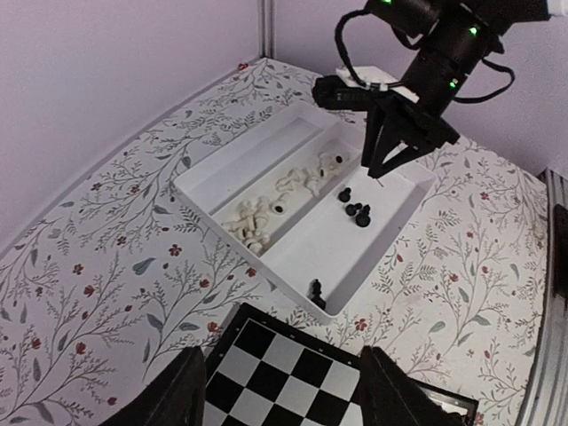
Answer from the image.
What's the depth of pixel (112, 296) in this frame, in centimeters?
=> The camera is 31.5 centimeters from pixel (112, 296).
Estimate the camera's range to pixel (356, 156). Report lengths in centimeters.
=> 45.8 centimeters from the camera.
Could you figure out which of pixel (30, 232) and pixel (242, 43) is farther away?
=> Pixel (242, 43) is more distant.
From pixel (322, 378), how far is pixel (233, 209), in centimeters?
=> Just about 22.1 centimeters.
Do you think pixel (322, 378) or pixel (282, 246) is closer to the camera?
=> Pixel (322, 378) is nearer.
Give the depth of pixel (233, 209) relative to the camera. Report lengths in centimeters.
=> Approximately 37.3 centimeters.
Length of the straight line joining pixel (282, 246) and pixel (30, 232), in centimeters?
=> The distance is about 39.7 centimeters.
